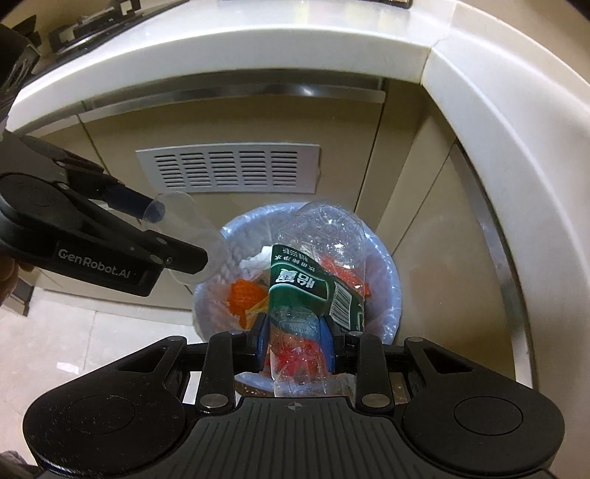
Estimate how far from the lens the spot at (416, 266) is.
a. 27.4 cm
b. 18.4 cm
a. 27.4 cm
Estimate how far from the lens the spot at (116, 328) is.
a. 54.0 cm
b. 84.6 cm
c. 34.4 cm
b. 84.6 cm
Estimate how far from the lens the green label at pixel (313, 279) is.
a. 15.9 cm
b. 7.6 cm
a. 15.9 cm
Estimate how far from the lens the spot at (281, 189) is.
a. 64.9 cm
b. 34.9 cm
b. 34.9 cm
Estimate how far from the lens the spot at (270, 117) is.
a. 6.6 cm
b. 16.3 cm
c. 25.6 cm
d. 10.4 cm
c. 25.6 cm
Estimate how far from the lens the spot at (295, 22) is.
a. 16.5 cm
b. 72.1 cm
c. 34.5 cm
a. 16.5 cm
